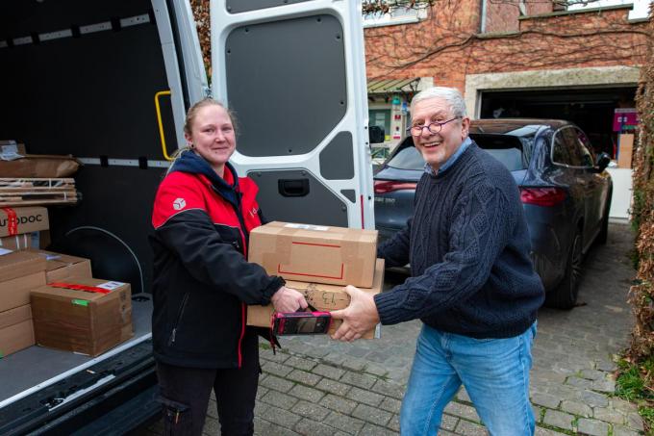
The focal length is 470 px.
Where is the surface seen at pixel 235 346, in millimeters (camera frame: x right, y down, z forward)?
(-350, 487, 1792)

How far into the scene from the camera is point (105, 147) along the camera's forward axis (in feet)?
11.0

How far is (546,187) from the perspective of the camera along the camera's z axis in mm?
3963

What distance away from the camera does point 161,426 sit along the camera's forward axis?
275cm

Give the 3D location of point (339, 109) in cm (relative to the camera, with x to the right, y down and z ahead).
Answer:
(7, -62, 268)

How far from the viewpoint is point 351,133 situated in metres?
2.67

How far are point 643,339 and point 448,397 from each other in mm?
1977

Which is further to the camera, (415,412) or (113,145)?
(113,145)

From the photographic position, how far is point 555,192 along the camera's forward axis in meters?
3.99

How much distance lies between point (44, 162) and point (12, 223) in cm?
50

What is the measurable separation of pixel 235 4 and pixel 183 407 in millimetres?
2217

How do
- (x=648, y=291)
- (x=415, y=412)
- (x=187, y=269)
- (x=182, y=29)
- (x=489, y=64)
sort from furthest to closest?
(x=489, y=64)
(x=648, y=291)
(x=182, y=29)
(x=415, y=412)
(x=187, y=269)

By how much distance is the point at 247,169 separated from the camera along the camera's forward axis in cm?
299

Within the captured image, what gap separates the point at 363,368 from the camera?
3.49 metres

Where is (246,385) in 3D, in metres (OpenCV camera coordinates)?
(-0.34, 0.71, 2.01)

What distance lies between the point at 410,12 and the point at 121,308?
11.1 m

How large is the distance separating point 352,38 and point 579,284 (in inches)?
166

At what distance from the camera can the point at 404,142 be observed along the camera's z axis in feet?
16.4

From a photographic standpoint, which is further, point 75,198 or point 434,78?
point 434,78

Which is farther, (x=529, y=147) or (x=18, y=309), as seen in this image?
(x=529, y=147)

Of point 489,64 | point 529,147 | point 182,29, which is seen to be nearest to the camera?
point 182,29

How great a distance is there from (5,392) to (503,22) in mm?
12957

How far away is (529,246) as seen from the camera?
5.71 ft
